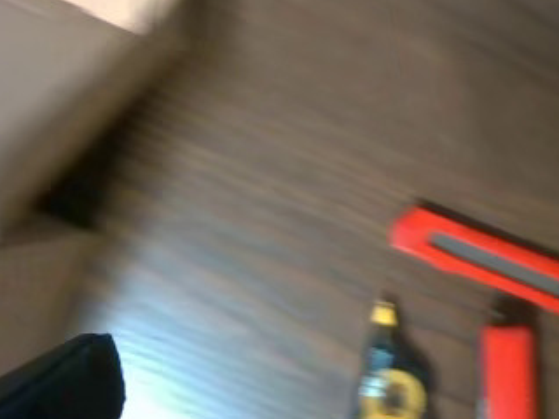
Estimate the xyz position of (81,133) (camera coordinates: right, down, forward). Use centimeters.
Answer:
(-7.8, -3.1, 24.3)

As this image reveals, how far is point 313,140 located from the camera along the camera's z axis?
0.299 meters

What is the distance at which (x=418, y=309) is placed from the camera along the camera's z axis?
295mm

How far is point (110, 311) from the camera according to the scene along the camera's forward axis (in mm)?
314

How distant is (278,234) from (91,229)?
0.096 m

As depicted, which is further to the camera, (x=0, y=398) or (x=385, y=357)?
(x=385, y=357)

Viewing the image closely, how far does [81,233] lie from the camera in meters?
0.307

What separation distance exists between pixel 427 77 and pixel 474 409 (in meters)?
0.178

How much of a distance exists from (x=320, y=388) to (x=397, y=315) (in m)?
0.055

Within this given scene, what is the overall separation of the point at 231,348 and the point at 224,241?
0.181 feet

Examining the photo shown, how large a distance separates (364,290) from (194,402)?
104mm

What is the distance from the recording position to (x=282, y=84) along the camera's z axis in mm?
300

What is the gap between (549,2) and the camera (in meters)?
0.282

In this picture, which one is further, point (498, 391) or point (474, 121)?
point (474, 121)

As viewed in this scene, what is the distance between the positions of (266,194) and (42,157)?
0.112 meters

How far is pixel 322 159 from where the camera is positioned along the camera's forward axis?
0.982 ft

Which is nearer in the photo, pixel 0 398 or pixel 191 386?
pixel 0 398

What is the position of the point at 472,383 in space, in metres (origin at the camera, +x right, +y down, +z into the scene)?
(0.102, 0.092, 0.293)

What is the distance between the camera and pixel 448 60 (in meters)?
0.290

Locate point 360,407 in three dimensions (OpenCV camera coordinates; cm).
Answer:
(4.3, 10.3, 29.9)

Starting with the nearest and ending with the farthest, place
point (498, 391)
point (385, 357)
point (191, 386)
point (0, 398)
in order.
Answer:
point (0, 398), point (498, 391), point (385, 357), point (191, 386)

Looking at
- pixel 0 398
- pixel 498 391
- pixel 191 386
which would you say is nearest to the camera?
pixel 0 398

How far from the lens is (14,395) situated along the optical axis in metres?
0.079
